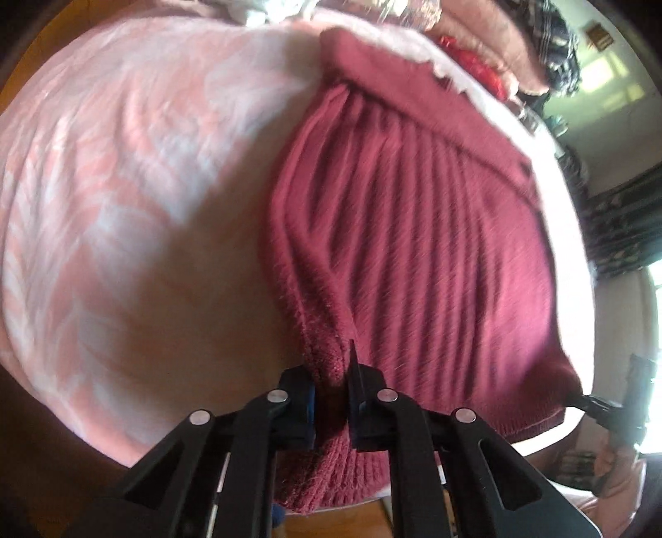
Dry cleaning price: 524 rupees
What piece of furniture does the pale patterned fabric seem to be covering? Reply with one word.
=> Bed
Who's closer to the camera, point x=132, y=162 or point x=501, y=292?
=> Point x=132, y=162
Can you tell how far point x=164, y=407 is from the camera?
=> 0.127 m
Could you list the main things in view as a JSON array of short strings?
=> ["dark red ribbed knit garment", "pink and white patterned bedding", "black two-jawed gripper", "second black gripper held by a hand", "pile of folded fabrics", "dark patterned curtain", "wooden floor"]
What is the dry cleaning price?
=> The dry cleaning price is 524 rupees.
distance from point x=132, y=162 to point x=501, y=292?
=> 0.395 m
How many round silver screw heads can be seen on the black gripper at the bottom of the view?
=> There are four round silver screw heads on the gripper.
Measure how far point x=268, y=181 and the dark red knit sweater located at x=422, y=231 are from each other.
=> 0.142 m
